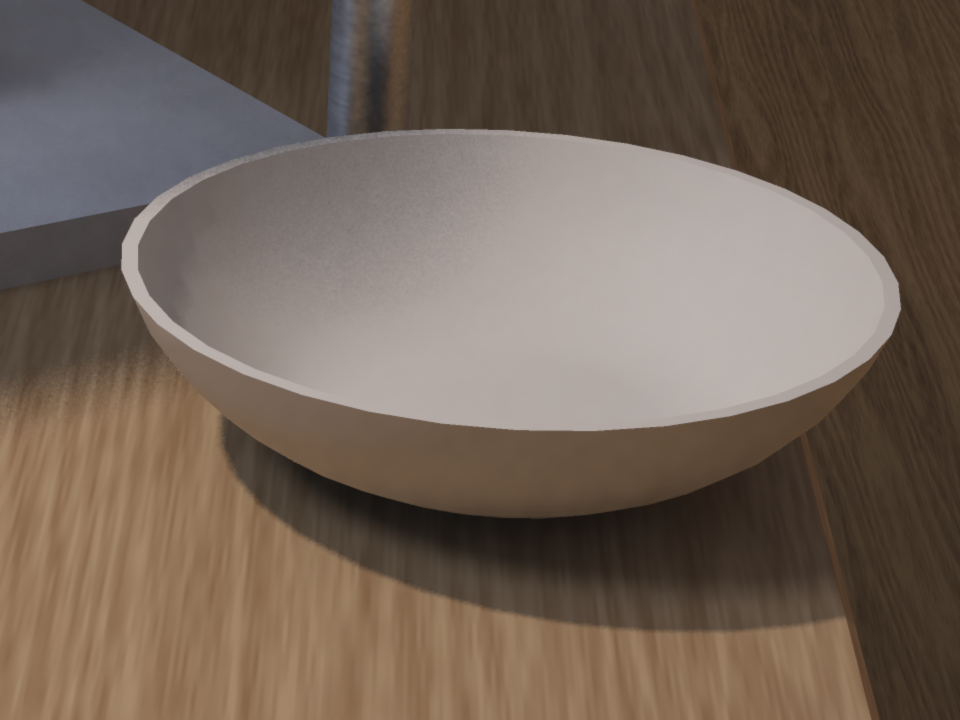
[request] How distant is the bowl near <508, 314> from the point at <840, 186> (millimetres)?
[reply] about 1834mm
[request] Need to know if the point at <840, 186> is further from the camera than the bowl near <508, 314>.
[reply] yes
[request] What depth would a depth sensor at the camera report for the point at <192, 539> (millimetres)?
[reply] about 560mm
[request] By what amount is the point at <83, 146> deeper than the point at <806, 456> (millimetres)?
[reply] about 95mm
